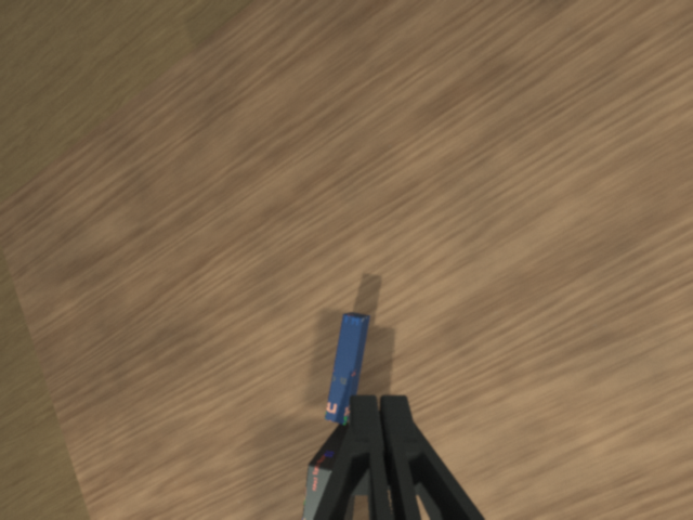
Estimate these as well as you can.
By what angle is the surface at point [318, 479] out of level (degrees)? approximately 0 deg
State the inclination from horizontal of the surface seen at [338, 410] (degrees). approximately 0 deg
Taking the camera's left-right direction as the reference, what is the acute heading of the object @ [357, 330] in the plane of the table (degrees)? approximately 80 deg
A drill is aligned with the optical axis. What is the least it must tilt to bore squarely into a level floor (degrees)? approximately 15 deg
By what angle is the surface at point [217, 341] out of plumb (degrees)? approximately 90 deg
